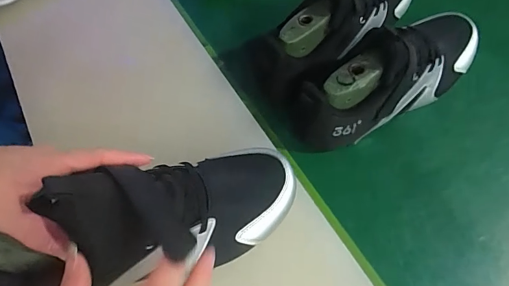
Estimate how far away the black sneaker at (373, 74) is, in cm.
41.8
